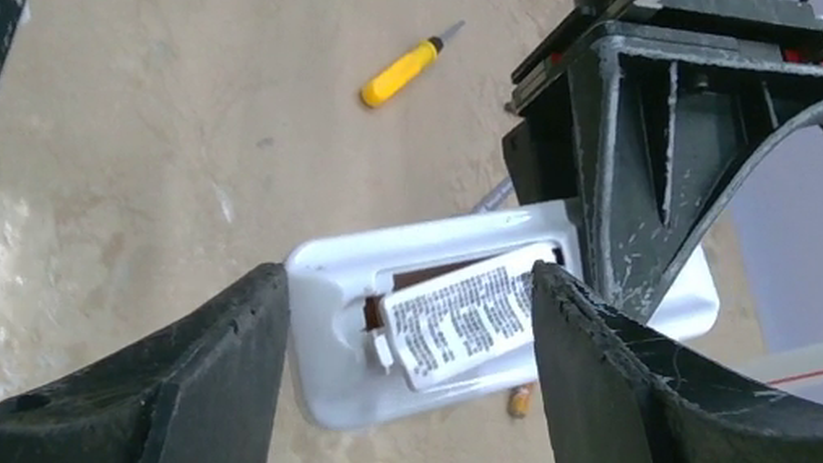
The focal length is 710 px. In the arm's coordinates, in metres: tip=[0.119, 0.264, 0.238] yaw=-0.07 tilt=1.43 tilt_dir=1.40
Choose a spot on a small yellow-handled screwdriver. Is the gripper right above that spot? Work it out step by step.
Small yellow-handled screwdriver: pixel (379, 88)
Going straight down, the gripper lands at: (326, 324)
Gap right in the image ≈ 0.125 m
Gap up in the image ≈ 0.244 m
Image right, in the arm's axes = (cos(yaw), sin(yaw)) = (cos(-0.07), sin(-0.07)) = (0.998, -0.070)
Image up, in the arm's axes = (-sin(yaw), cos(yaw)) = (0.070, 0.998)
Move = gap right × image right + gap up × image up = 0.125 × (0.998, -0.070) + 0.244 × (0.070, 0.998) = (0.142, 0.235) m
Goal = tip + move = (0.119, 0.264) + (0.142, 0.235) = (0.261, 0.499) m
Length of the move = √(0.142² + 0.235²) = 0.275 m
Lined up (within 0.02 m)? 0.275 ≥ 0.02, so no
